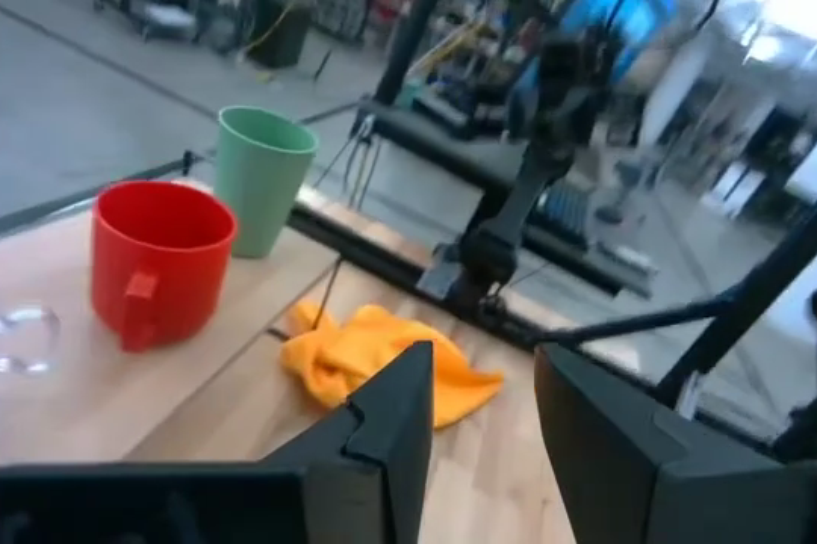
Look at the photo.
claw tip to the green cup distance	15 inches
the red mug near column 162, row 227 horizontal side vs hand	left
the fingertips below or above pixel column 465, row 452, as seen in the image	above
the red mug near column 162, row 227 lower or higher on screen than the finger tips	higher
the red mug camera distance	14 inches
